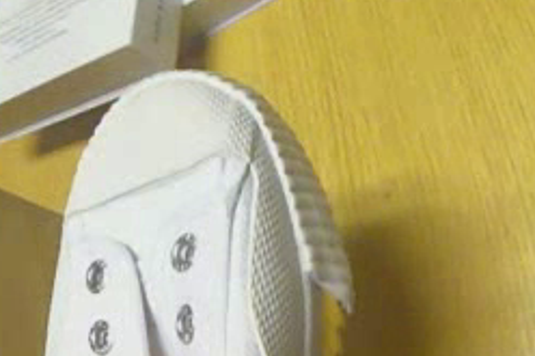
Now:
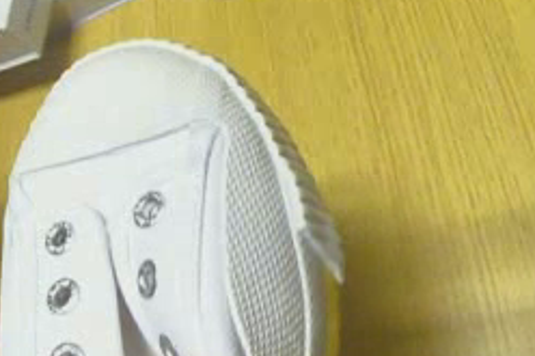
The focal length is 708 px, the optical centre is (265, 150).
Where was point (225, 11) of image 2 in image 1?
[387, 6]
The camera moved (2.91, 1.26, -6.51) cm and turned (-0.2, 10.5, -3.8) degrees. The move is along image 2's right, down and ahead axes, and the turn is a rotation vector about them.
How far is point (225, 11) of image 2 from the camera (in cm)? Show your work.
In image 1: (387, 6)
Lens distortion: too large to triangulate
Depth: about 42.4 cm
